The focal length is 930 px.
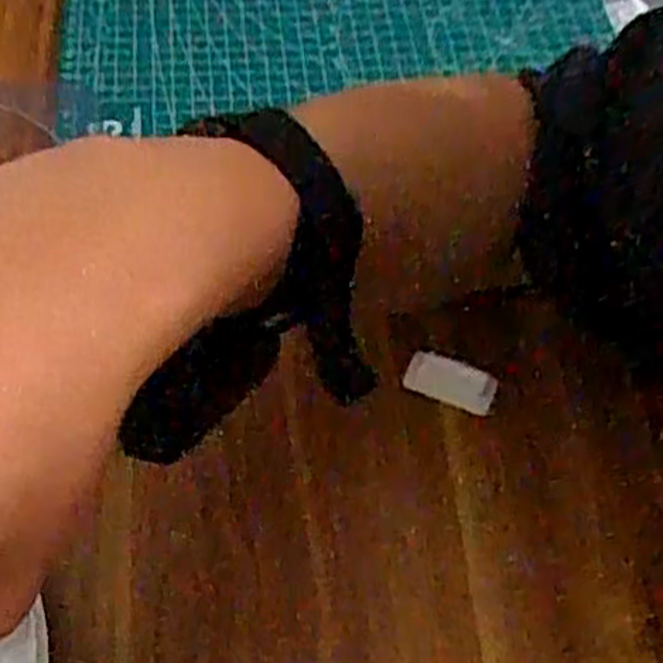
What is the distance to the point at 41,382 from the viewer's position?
179 mm

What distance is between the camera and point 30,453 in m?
0.178

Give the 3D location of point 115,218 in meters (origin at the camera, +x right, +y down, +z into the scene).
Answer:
(-0.049, -0.026, 0.210)

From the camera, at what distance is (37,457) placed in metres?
0.179

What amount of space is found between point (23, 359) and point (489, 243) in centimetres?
23.8

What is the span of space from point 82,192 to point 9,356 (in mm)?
48

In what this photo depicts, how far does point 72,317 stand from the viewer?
0.188 m

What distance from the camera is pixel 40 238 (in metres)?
0.196

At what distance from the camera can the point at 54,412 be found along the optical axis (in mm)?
181

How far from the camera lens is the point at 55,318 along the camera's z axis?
187 millimetres

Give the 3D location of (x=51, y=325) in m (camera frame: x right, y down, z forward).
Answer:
(-0.058, -0.001, 0.185)

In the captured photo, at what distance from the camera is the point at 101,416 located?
0.190 meters

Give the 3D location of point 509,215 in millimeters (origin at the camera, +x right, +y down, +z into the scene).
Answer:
(64, -42, 373)

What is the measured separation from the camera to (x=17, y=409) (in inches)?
6.88
